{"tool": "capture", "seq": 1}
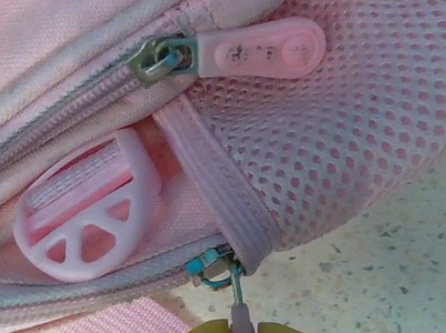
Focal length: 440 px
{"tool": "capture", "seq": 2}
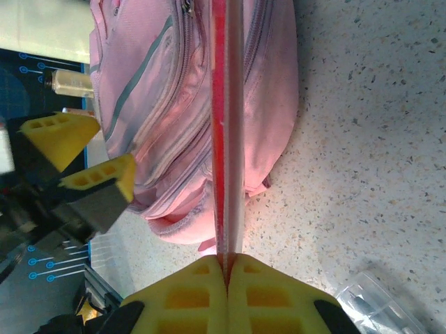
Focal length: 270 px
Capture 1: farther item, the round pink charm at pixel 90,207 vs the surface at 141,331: The surface at 141,331.
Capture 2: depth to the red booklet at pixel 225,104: 3 inches.
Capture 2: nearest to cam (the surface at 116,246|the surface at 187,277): The surface at 187,277.
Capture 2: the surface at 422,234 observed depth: 6 inches.
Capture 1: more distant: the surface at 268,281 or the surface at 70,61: The surface at 268,281.
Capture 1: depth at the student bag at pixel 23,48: 4 inches.
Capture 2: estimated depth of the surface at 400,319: 6 inches.
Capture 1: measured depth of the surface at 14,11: 4 inches.
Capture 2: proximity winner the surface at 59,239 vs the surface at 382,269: The surface at 382,269.
